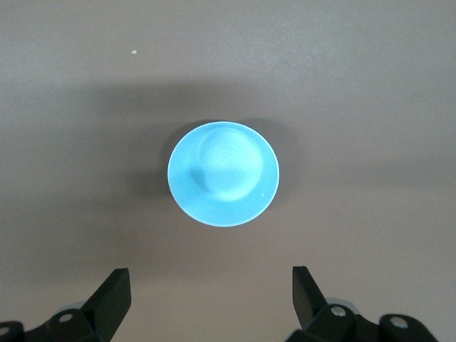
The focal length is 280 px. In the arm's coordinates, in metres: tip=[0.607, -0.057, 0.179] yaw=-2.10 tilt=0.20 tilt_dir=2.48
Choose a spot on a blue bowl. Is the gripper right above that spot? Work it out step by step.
Blue bowl: at (224, 165)
Going straight down, the gripper lands at: (223, 173)
Error right in the image ≈ 0.000 m
Error up in the image ≈ 0.009 m
Image right, in the arm's axes = (cos(yaw), sin(yaw)) = (cos(-2.10), sin(-2.10)) = (-0.505, -0.863)
Image up, in the arm's axes = (-sin(yaw), cos(yaw)) = (0.863, -0.505)
Move = error right × image right + error up × image up = 0.000 × (-0.505, -0.863) + 0.009 × (0.863, -0.505) = (0.008, -0.005) m
Goal = tip + move = (0.607, -0.057) + (0.008, -0.005) = (0.615, -0.062) m
Length of the move = √(0.008² + (-0.005)²) = 0.009 m
Lined up (within 0.02 m)? 0.009 < 0.02, so yes
